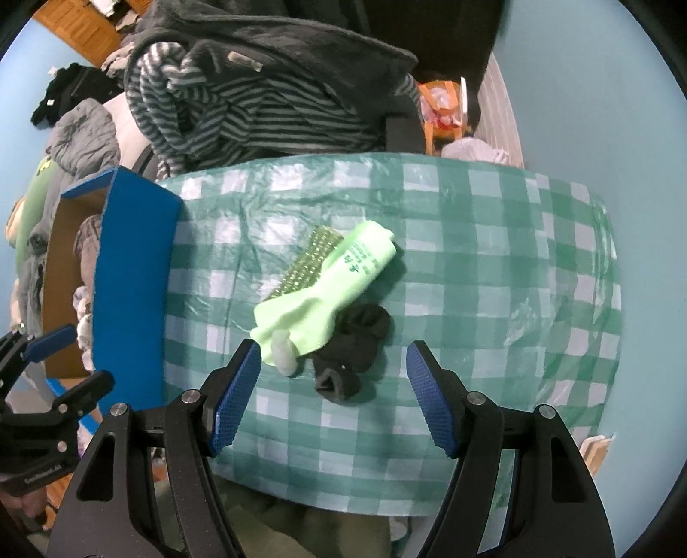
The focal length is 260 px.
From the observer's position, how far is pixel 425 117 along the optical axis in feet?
2.113

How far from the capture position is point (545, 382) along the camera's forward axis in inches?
7.40

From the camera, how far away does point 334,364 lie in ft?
0.632

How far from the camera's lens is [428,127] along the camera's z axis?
634 millimetres

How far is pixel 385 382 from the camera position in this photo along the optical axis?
0.226 m

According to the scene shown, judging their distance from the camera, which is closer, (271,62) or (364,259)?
(364,259)

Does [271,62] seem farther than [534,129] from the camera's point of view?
No

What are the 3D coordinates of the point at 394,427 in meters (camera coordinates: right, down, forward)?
(0.059, 0.142, 0.218)

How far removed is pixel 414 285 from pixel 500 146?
2.335ft

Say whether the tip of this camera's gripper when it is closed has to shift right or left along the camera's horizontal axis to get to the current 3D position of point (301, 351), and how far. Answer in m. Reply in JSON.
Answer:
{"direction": "left", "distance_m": 0.029}

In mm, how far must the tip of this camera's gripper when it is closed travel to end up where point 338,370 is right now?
67

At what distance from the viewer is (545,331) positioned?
0.195m

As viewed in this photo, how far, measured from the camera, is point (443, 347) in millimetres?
219

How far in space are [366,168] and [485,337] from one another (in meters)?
0.201

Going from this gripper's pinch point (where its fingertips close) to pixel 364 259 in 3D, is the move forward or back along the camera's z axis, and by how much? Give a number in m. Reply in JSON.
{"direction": "forward", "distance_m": 0.079}

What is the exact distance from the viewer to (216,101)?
1.235 ft

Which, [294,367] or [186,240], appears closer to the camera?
[294,367]

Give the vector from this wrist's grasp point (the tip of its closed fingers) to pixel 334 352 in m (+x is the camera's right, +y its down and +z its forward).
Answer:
(0.001, 0.022, 0.073)

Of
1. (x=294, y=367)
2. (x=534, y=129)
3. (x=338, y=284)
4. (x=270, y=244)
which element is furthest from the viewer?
(x=534, y=129)

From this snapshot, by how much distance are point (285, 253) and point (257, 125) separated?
32.2cm

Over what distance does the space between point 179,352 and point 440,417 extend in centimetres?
29.9

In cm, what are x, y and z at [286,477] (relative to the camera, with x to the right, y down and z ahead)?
(-5.1, 22.2, 23.0)

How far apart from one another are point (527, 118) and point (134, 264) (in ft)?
2.627

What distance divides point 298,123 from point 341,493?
0.555 metres

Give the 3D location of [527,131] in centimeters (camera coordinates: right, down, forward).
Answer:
(47.1, -35.6, 43.8)

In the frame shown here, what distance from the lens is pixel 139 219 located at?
229 mm

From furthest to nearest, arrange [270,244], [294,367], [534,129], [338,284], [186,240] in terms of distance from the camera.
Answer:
1. [534,129]
2. [186,240]
3. [270,244]
4. [294,367]
5. [338,284]
